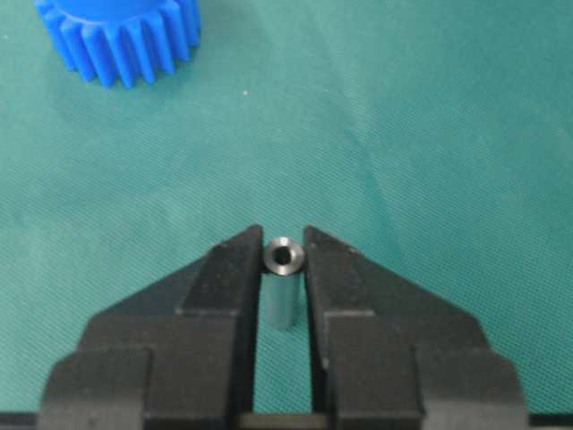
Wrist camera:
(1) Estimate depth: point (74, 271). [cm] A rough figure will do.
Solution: around 21 centimeters
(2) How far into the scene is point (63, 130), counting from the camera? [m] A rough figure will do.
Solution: around 0.24 meters
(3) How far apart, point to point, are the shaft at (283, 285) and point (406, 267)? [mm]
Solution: around 75 millimeters
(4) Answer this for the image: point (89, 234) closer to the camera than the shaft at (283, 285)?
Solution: no
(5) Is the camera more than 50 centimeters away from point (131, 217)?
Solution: no
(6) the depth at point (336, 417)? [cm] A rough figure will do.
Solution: around 8 centimeters
